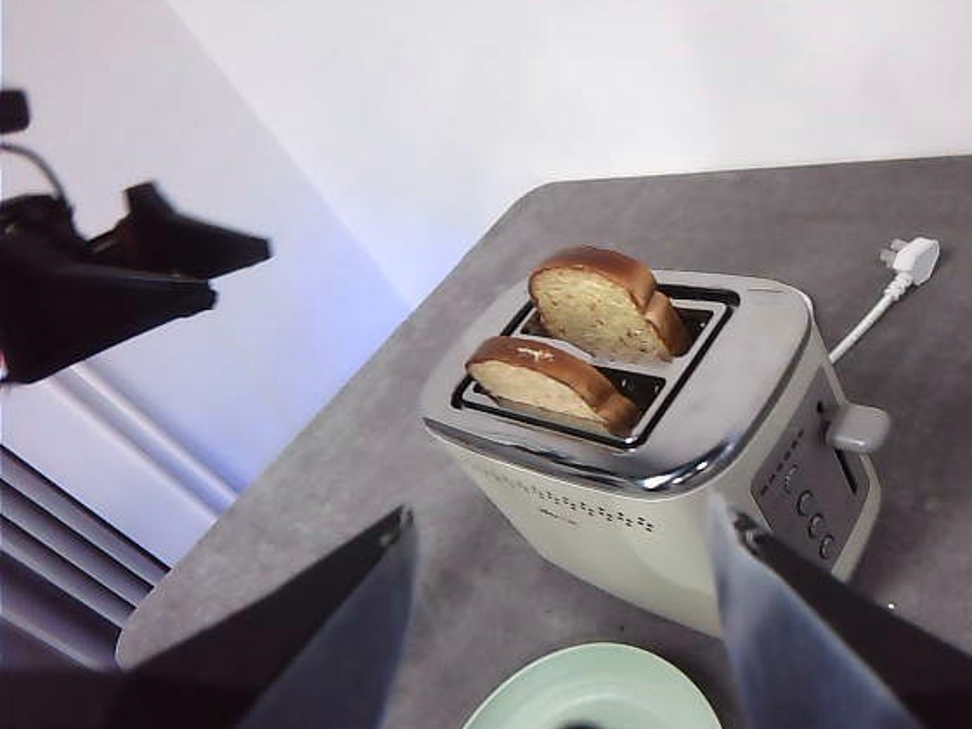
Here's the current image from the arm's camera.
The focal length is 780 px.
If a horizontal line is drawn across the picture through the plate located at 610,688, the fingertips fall above it.
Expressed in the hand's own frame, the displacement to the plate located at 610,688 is 2.8cm right, 29.8cm down and 28.2cm forward.
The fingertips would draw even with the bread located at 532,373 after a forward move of 27.0cm.
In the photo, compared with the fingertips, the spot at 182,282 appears higher.
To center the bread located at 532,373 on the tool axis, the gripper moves 1.8cm left and 7.6cm down.
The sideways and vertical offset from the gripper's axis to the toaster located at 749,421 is 8.7cm right and 8.3cm down.
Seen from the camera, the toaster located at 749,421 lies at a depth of 37.4cm.
